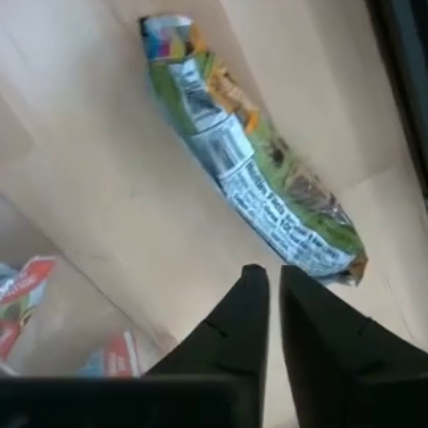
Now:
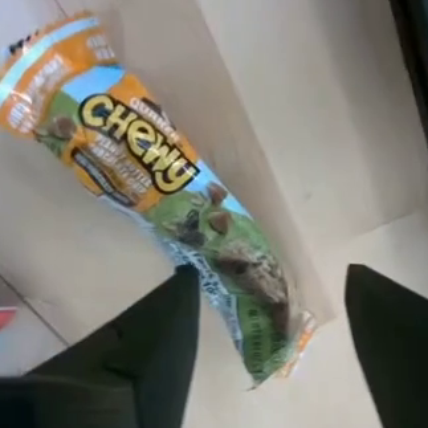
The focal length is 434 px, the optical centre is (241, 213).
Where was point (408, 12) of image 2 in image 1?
[381, 4]
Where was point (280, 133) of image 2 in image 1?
[282, 103]
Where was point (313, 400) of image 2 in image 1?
hidden
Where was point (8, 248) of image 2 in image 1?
[53, 210]
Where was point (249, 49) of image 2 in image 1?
[258, 35]
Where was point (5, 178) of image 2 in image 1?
[53, 147]
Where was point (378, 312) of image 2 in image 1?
on the gripper
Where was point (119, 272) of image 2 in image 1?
[149, 228]
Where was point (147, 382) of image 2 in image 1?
on the gripper
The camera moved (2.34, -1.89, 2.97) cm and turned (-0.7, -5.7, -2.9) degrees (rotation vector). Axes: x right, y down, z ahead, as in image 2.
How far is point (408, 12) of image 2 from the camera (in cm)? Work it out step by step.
Match in image 1: (381, 4)
Lens distortion: small
With the camera's turn undone = (381, 4) rotated by (0.7, 5.7, 2.9) degrees = (443, -2)
Shift in x = 443 - 408 = 35 px
Pixels from centre = 443 - 241 = 202 px
Depth = (focal length * move right - pixels from centre * move ahead) / shift = (434 * 2.34 - 202 * 2.97) / 35 = (1015.56 - 599.94) / 35 = 415.62 / 35 = 11.9 cm
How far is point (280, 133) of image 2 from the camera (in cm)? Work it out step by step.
Match in image 1: (282, 103)
Lens distortion: small
With the camera's turn undone = (282, 103) rotated by (0.7, 5.7, 2.9) degrees = (332, 99)
Shift in x = 332 - 280 = 52 px
Pixels from centre = 332 - 241 = 91 px
Depth = (focal length * move right - pixels from centre * move ahead) / shift = (434 * 2.34 - 91 * 2.97) / 52 = (1015.56 - 270.27) / 52 = 745.29 / 52 = 14.3 cm
